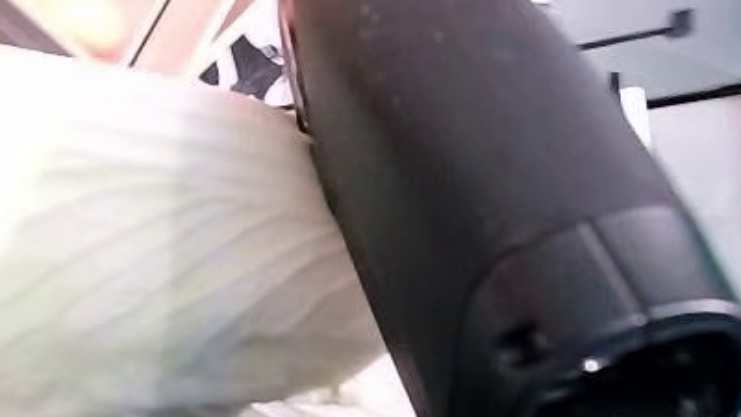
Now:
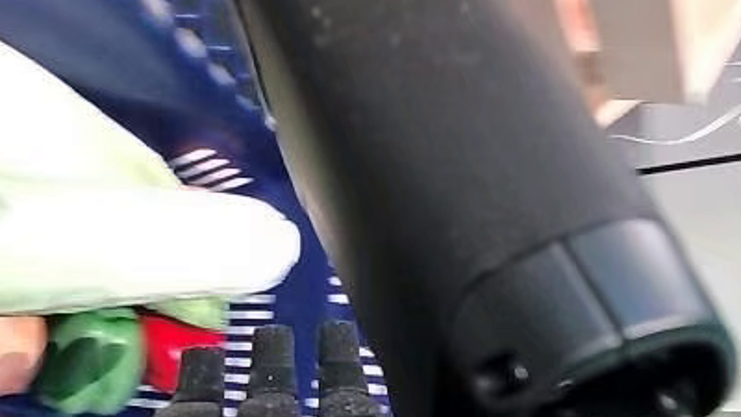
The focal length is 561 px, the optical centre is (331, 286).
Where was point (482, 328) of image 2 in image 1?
on the gripper
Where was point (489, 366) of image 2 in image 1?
on the gripper
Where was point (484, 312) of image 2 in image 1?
on the gripper
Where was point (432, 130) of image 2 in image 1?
moved
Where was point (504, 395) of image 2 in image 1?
on the gripper
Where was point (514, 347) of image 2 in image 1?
on the gripper
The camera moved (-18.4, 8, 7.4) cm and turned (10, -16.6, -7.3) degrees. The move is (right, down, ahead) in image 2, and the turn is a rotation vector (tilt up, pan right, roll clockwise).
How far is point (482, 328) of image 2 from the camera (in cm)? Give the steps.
In image 1: it moves with the camera, so can't triangulate
Depth ≈ 5.6 cm
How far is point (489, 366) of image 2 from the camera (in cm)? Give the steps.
In image 1: it moves with the camera, so can't triangulate
Depth ≈ 5.5 cm
